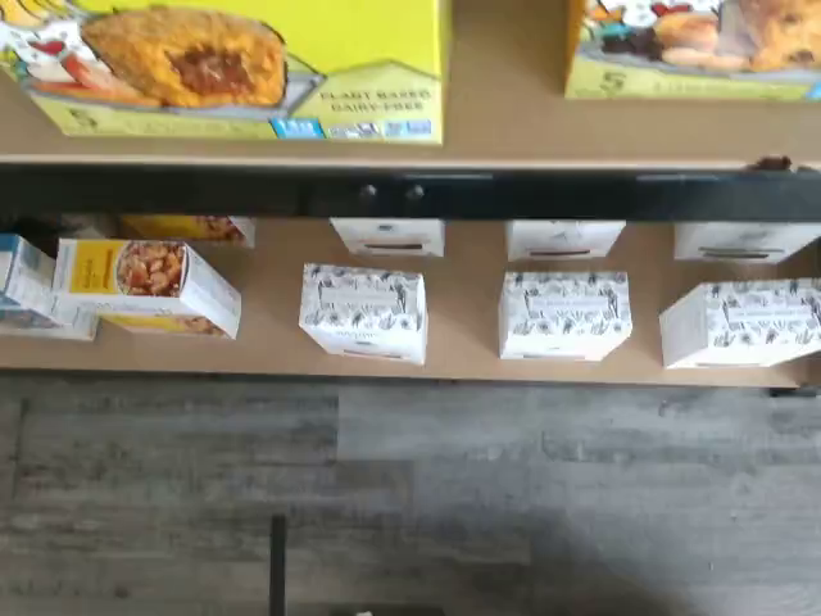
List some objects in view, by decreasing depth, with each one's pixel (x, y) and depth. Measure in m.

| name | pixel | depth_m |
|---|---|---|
| yellow food box | [236, 230] | 0.936 |
| white and yellow box | [381, 236] | 0.916 |
| white and yellow box | [527, 240] | 0.896 |
| white and yellow box | [729, 241] | 0.876 |
| white and yellow box | [28, 304] | 0.830 |
| white and yellow box | [352, 312] | 0.783 |
| white and yellow box | [150, 286] | 0.782 |
| white and yellow box | [541, 315] | 0.772 |
| white and yellow box | [769, 322] | 0.755 |
| yellow food box | [692, 49] | 0.269 |
| yellow food box | [252, 69] | 0.264 |

